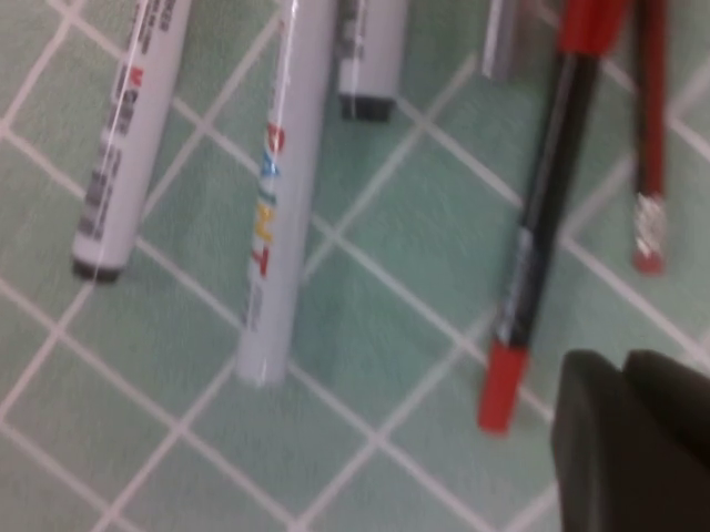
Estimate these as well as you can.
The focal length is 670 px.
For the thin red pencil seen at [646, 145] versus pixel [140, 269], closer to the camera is the thin red pencil seen at [646, 145].
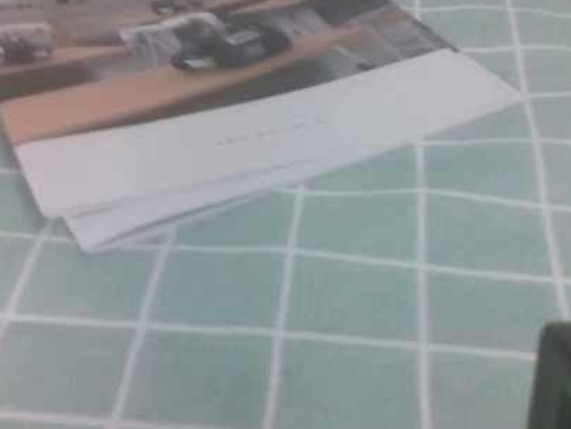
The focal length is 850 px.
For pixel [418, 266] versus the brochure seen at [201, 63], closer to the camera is pixel [418, 266].
